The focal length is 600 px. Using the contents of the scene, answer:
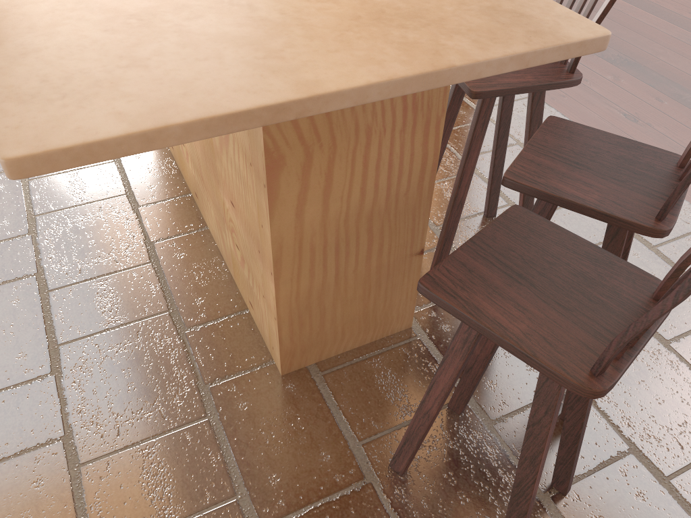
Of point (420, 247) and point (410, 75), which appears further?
point (420, 247)

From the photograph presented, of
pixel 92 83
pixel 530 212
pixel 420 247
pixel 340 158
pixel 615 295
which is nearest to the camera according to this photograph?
pixel 92 83

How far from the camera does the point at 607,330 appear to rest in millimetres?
1188

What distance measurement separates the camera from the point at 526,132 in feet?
7.19

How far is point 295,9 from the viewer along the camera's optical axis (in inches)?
51.5

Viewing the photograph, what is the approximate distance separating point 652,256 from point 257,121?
222cm

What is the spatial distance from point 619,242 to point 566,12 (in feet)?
1.99

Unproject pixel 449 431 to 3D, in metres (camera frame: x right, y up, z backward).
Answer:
(0.34, -0.57, -1.98)

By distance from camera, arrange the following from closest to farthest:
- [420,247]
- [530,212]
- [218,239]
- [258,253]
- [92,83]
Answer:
1. [92,83]
2. [530,212]
3. [258,253]
4. [420,247]
5. [218,239]

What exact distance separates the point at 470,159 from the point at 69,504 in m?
1.72

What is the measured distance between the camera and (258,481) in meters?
1.83

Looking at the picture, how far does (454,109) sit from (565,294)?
3.95 ft

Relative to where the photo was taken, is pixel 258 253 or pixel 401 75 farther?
pixel 258 253

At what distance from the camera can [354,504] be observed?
179 cm

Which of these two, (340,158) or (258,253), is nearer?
(340,158)

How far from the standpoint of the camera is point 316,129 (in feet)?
4.95

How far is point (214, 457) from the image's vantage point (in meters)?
1.88

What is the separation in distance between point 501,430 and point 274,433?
2.46 feet

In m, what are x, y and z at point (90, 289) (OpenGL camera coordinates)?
(-1.02, -0.12, -2.39)

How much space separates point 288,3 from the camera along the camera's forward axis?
4.36 feet

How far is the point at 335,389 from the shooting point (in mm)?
2082

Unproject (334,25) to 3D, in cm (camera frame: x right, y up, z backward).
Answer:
(-2, 49, -125)

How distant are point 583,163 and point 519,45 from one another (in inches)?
21.3
